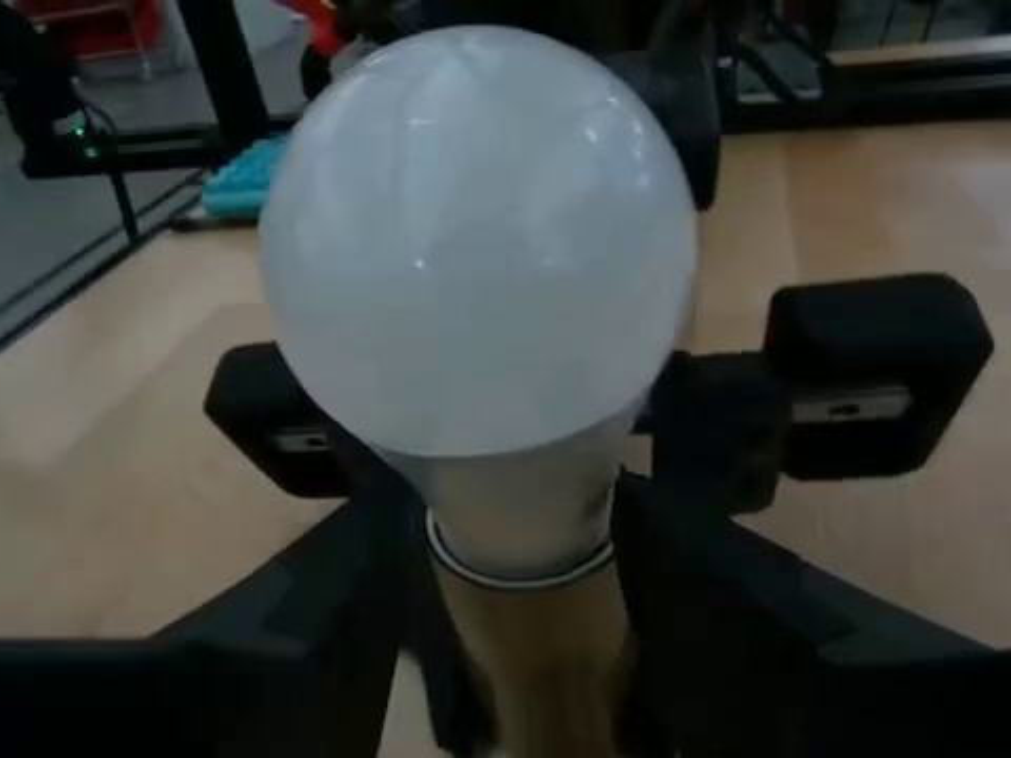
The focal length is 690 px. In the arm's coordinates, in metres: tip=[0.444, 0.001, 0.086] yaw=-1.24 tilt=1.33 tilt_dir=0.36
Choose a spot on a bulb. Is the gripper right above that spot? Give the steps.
Bulb: at (477, 220)
Spot straight below the gripper: (507, 500)
Gap right in the picture: about 0.001 m
Gap up in the picture: about -0.009 m (measured in the arm's xy plane; from this camera angle, the point appears above the landing spot)
Picture right, in the arm's axes = (cos(yaw), sin(yaw)) = (cos(-1.24), sin(-1.24)) = (0.325, -0.946)
Picture up, in the arm's axes = (-sin(yaw), cos(yaw)) = (0.946, 0.325)
Move = gap right * picture right + gap up * picture up = 0.001 * (0.325, -0.946) + (-0.009) * (0.946, 0.325) = (-0.008, -0.004) m
New position = tip + move = (0.444, 0.001) + (-0.008, -0.004) = (0.436, -0.003) m
Distance to move = sqrt((-0.008)^2 + (-0.004)^2) = 0.009 m
Lined up (within 0.02 m)? 0.009 < 0.02, so yes
